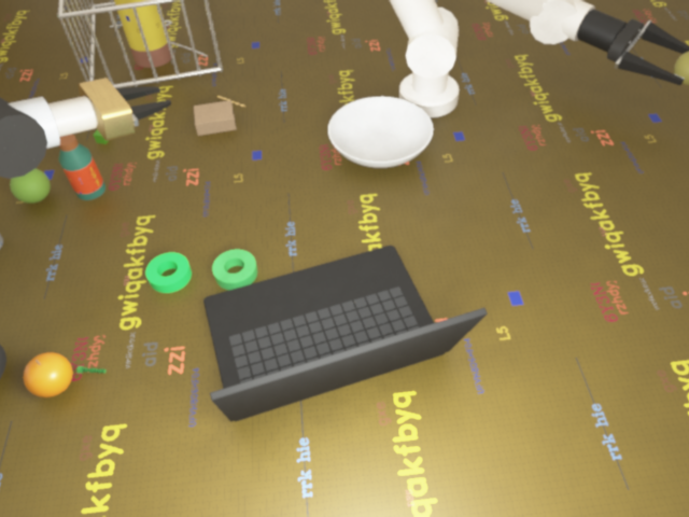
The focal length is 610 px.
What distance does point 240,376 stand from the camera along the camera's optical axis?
840mm

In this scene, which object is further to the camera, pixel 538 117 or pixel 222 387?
pixel 538 117

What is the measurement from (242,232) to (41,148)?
0.33 meters

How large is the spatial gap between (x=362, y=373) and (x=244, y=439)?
17.6 cm

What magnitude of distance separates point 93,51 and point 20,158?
69.5 cm

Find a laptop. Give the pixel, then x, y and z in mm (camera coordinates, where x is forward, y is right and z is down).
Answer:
[320,329], at (885, -35, 102)

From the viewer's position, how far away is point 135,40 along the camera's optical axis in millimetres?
1315

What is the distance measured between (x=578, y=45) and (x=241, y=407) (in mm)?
1113

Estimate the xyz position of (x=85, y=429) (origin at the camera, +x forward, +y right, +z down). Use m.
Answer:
(0.813, -0.343, 0.226)

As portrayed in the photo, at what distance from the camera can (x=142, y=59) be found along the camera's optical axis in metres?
1.35

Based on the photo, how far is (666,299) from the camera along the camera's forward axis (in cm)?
90.8

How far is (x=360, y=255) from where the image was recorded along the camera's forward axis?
97.2 cm

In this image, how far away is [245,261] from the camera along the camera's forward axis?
0.96 metres

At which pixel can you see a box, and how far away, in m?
[214,117], 1.191 m

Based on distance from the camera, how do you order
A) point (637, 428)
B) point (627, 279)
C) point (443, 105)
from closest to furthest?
point (637, 428) < point (627, 279) < point (443, 105)

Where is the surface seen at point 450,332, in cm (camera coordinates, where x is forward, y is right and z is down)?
(71.2, 12.4, 8.6)

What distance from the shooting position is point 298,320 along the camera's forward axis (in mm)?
896

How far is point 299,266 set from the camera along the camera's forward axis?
3.209ft

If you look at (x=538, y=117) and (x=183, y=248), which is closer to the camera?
(x=183, y=248)
